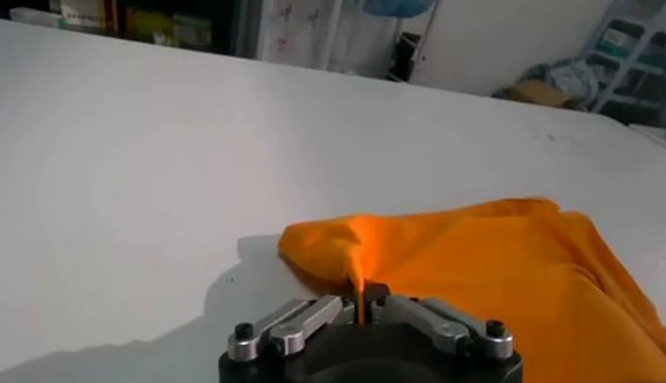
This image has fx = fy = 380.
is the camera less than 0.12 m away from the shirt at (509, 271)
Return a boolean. false
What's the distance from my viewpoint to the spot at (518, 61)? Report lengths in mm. Roughly 2305 mm from the viewpoint.
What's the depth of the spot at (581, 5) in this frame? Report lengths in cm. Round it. The camera is 218 cm from the spot at (581, 5).
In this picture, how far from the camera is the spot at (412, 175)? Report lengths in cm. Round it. Maybe 40 cm.
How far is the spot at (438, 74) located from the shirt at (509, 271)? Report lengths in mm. Around 2112 mm.
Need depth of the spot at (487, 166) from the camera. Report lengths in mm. Its depth is about 466 mm.
